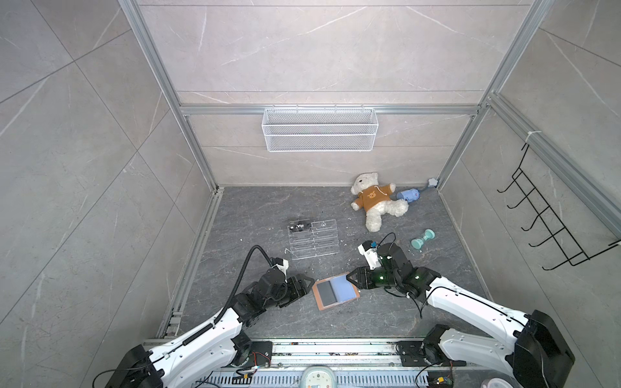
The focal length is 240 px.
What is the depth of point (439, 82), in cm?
87.7
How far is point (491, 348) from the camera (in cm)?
51.5
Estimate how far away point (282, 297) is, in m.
0.648
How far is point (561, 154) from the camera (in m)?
0.643
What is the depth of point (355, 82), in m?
0.866
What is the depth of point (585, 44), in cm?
60.0
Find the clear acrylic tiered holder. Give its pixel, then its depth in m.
(313, 238), 0.969 m
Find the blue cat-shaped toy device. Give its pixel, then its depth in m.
(410, 196), 1.133 m
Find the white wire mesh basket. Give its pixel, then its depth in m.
(297, 126), 0.923 m
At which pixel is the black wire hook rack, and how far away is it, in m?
(575, 256), 0.589 m
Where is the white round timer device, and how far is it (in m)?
(315, 376), 0.693 m
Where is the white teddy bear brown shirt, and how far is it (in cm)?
(375, 199), 105.3 cm
